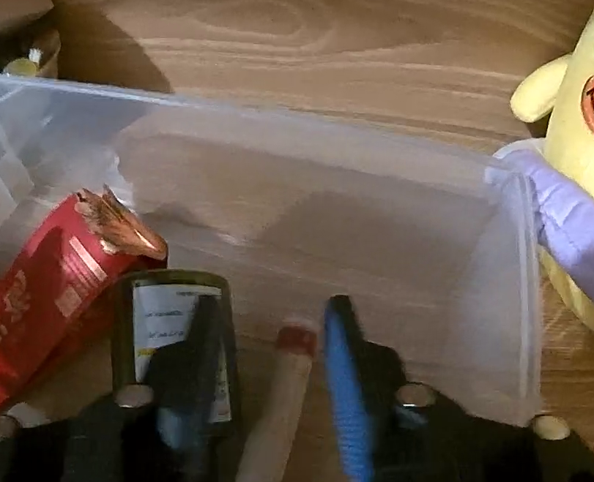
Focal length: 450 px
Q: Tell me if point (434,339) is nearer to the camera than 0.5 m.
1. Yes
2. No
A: 1.
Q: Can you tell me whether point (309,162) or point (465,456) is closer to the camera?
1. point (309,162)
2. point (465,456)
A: 2.
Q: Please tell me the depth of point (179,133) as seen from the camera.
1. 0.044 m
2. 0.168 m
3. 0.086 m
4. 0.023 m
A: 2.
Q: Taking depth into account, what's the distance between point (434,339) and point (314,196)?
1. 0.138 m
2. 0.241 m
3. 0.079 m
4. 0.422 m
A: 3.
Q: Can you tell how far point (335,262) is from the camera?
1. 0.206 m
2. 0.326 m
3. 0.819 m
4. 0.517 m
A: 1.
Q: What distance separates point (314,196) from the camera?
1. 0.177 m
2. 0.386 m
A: 1.
